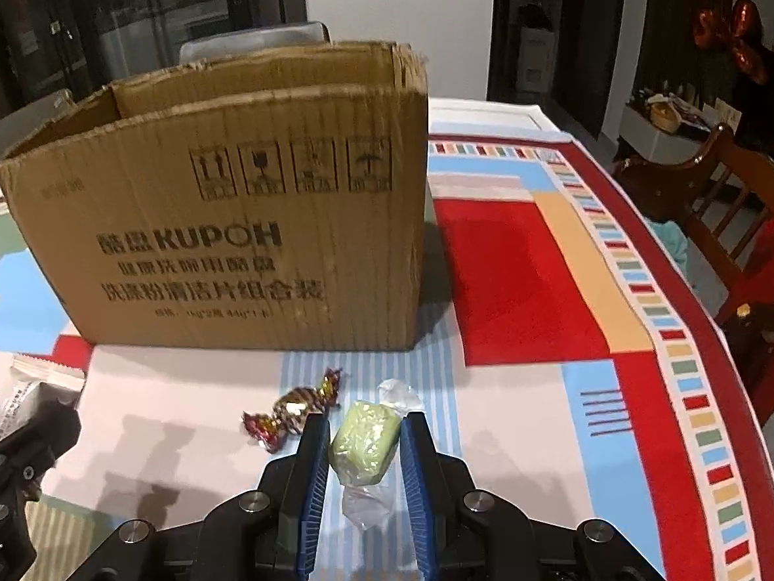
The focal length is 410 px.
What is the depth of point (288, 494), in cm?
7.7
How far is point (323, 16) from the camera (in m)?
1.016
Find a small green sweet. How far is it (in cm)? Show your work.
Position in the image: (366, 436)
Opposite edges: (336, 432), (392, 456)
Size in the image = sqrt((392 - 336)^2 + (456 - 432)^2) = 61 px
Physical size ≈ 1.9 cm
Distance from the camera = focal length * physical size / size in the image = 410 * 1.9 / 61 = 12.8 cm
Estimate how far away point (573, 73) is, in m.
2.431
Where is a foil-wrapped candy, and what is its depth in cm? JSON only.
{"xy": [290, 409], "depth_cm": 19.9}
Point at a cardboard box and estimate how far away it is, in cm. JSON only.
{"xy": [243, 202], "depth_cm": 16.1}
